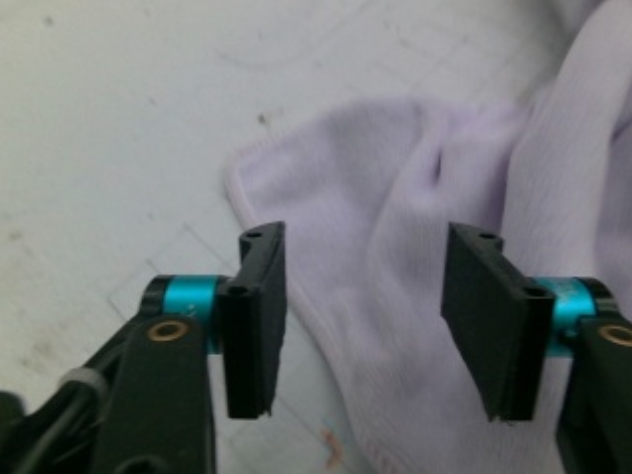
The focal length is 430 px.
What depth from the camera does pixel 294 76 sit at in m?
0.21

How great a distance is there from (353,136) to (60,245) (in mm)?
129

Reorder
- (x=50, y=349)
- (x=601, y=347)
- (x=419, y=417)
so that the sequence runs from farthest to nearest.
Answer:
(x=50, y=349), (x=419, y=417), (x=601, y=347)

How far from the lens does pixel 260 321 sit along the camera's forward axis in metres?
0.08

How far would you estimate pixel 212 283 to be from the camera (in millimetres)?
83

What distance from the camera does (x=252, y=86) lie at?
0.681 feet

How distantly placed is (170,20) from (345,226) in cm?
16.3

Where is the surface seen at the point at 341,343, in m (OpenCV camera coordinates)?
(0.009, 0.036, 0.146)

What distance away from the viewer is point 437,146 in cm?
17.5

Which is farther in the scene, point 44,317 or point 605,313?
point 44,317

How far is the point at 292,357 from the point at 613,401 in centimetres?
10.2

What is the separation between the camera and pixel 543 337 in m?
0.07

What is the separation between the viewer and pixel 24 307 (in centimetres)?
16.4

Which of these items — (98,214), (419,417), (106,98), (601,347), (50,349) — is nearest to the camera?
(601,347)

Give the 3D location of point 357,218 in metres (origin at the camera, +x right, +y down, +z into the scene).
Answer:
(0.016, -0.007, 0.168)

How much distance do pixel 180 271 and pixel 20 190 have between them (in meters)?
0.09

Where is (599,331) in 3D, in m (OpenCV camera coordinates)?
(0.046, 0.015, 0.068)

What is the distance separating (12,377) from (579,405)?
0.561 ft

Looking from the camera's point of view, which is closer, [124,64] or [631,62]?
[631,62]

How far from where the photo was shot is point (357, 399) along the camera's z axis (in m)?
0.14

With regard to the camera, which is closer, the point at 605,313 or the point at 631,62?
the point at 605,313

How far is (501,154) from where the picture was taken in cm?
16.8

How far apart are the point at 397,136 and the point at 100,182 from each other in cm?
12.9
